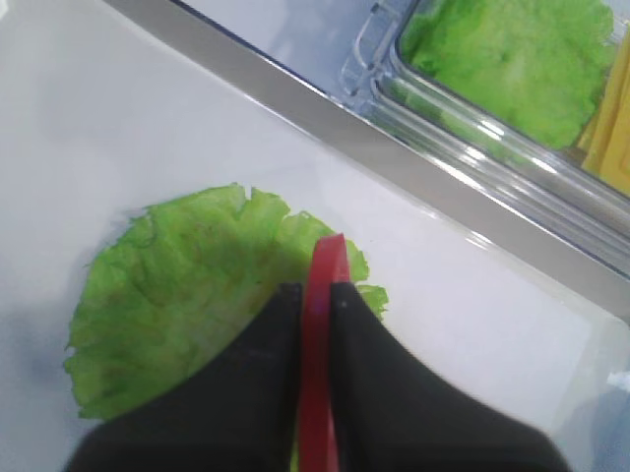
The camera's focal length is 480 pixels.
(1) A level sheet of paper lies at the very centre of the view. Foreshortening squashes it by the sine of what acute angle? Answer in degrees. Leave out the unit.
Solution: 77
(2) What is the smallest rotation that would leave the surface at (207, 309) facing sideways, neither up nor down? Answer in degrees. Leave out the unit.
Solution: 87
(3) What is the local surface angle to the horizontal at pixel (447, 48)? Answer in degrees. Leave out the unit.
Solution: 44
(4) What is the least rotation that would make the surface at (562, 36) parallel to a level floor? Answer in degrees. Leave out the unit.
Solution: 9
